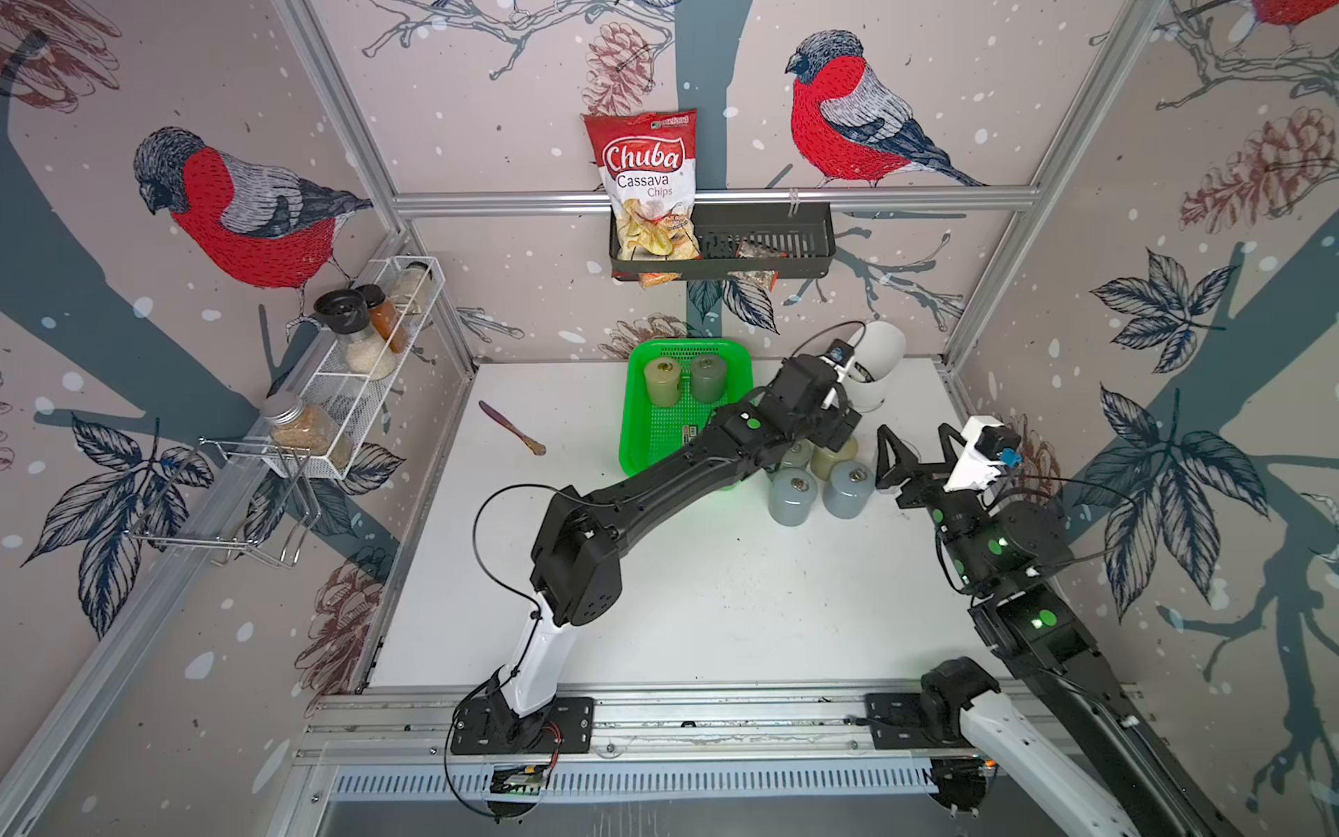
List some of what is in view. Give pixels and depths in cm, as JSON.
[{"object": "purple gold butter knife", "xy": [538, 448], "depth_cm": 106.9}, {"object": "Chuba cassava chips bag", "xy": [651, 198], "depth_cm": 85.2}, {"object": "small snack packet", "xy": [750, 250], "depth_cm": 92.5}]
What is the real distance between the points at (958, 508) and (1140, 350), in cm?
45.3
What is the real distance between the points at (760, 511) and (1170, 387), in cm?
64.2
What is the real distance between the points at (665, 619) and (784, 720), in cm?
23.4
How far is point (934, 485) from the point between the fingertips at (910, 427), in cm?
10.9
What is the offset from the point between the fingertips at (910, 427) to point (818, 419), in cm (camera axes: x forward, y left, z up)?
4.3, 11.0, 1.0
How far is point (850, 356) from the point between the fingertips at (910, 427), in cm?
12.3
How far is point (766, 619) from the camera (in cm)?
84.9
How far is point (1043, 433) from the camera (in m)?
0.969
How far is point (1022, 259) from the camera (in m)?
1.019
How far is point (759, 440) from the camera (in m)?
0.583
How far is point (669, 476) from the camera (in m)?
0.539
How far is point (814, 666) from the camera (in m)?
0.809
